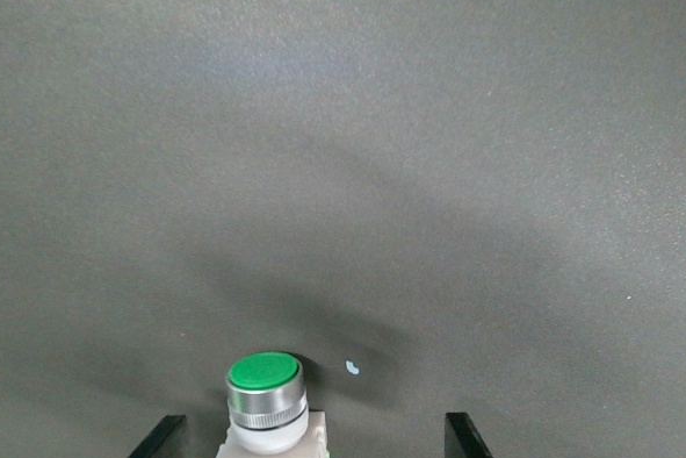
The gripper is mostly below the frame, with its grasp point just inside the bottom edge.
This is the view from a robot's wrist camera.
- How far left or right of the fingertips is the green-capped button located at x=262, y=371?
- Left: 0.019 metres.
